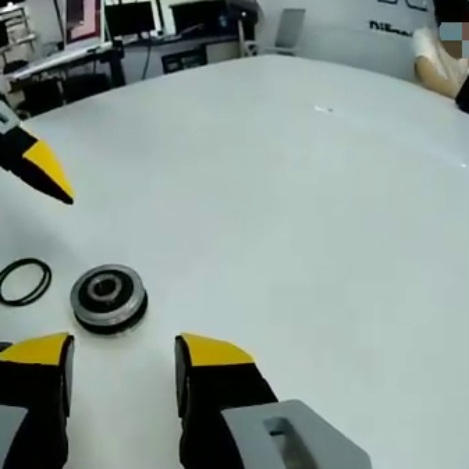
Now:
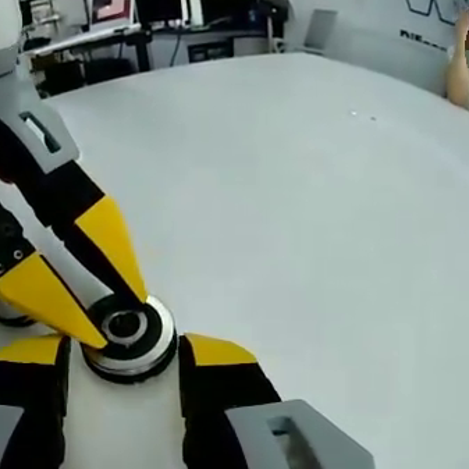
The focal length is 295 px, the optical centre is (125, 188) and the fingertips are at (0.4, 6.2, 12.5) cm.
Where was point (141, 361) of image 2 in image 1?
[119, 312]
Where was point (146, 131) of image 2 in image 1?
[122, 141]
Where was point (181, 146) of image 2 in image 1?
[153, 152]
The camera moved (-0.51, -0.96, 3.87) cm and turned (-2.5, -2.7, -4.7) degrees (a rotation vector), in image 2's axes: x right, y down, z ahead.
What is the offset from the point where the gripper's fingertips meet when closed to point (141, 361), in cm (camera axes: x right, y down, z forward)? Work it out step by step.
Same point in image 1: (119, 312)
Lens distortion: too large to triangulate
Depth ≈ 10.1 cm
Right of the camera ≈ 0.6 cm
Down from the camera ≈ 6.8 cm
Offset = (right, down, depth) - fingertips = (0.6, 6.8, 10.1) - (0.4, 6.2, 12.5) = (0.2, 0.6, -2.4) cm
Between the fingers? yes
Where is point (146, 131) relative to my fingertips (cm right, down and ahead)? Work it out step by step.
Same point in image 1: (122, 141)
Lens distortion: small
Corrected for the turn = (122, 141) rotated by (2.5, 2.7, 4.7) degrees = (140, 128)
Parallax in x = 140 - 146 = -6 px, too small to triangulate
Depth ≈ 32.9 cm
Right of the camera ≈ 2.4 cm
Down from the camera ≈ -6.5 cm
Offset = (right, down, depth) - fingertips = (2.4, -6.5, 32.9) - (0.4, 6.2, 12.5) = (2.0, -12.7, 20.4) cm
Between the fingers? no
